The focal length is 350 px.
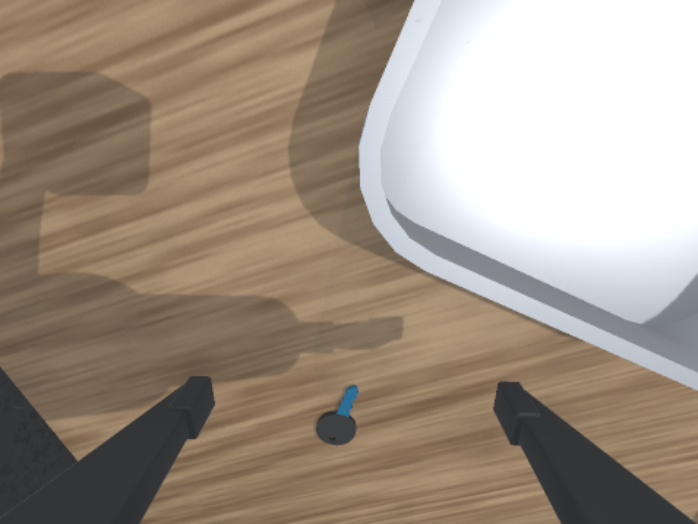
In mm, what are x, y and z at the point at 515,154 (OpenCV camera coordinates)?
(68, -44, 141)

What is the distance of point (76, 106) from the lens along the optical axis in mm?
142

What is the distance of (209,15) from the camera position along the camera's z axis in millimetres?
130

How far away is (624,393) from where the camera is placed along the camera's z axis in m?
0.184

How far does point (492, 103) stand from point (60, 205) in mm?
188

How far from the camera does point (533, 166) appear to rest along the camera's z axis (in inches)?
5.60

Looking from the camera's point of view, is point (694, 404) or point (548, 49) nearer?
point (548, 49)

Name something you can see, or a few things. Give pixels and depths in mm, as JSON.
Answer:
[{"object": "tray", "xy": [567, 160], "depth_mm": 141}, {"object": "key", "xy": [338, 420], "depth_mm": 191}]

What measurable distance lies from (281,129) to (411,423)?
16.7 cm

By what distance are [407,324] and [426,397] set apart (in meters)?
0.047

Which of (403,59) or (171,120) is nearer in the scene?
(403,59)

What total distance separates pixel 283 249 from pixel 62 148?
0.100 metres

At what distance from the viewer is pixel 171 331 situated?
0.581ft

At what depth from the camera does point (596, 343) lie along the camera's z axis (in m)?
0.122

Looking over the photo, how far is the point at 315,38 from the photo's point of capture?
131 mm

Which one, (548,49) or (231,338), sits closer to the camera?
(548,49)

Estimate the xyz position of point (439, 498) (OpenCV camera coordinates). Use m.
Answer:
(0.057, 0.148, 0.215)

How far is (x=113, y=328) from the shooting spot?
0.582 ft
